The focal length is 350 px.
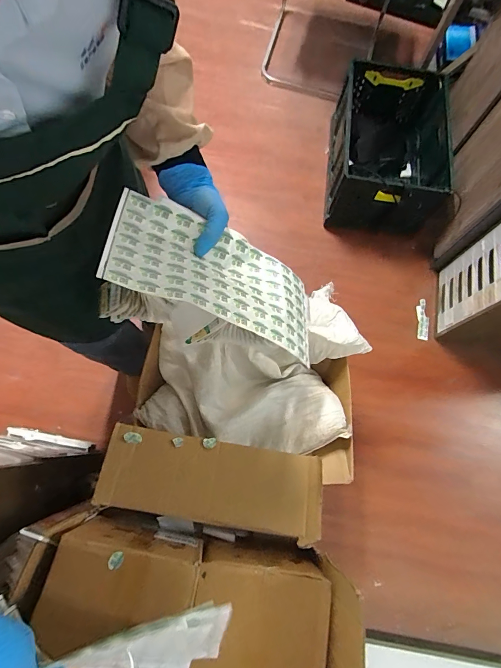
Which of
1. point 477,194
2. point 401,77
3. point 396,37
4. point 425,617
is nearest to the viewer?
point 425,617

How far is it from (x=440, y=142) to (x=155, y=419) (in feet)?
4.643

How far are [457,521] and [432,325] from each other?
27.06 inches

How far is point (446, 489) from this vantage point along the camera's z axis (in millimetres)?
1162

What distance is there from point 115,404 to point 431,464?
109.0 cm

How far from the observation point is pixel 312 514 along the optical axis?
25.30 inches

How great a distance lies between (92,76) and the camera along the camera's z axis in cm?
24.7

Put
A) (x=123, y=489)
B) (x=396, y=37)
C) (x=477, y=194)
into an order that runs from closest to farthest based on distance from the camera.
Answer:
1. (x=123, y=489)
2. (x=477, y=194)
3. (x=396, y=37)

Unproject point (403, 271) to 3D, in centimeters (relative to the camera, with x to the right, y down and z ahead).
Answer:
(62.0, -25.3, 142.0)

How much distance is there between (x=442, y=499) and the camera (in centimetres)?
115.0

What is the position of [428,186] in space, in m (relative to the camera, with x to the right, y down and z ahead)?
(0.688, -0.571, 1.356)

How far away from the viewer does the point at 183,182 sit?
17.38 inches

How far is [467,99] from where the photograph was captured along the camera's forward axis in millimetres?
1355

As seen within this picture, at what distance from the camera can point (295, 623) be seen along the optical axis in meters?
0.574

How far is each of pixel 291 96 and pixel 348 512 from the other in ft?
5.944

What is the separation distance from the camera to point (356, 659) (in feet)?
1.619

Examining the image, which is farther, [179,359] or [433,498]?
[433,498]

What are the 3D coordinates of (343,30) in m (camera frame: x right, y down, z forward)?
(0.437, -1.433, 1.653)

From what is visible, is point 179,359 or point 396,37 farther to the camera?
point 396,37

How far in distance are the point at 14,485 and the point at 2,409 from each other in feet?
1.517

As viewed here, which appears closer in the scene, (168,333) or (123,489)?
(123,489)

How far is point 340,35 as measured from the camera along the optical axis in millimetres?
1648

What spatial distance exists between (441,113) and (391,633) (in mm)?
1800
